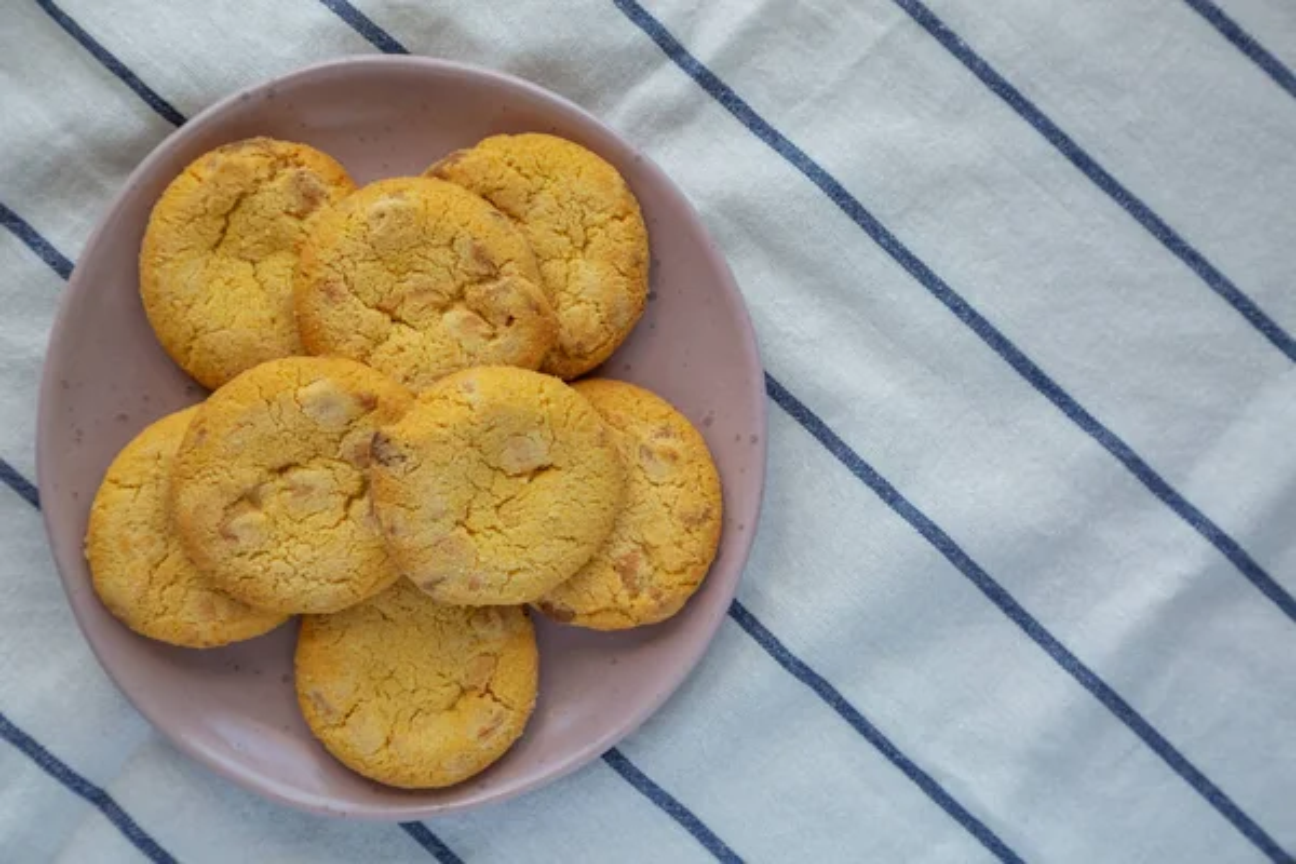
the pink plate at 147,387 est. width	213 millimetres
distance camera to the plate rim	582 millimetres
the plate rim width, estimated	213 millimetres
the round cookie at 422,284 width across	69 millimetres
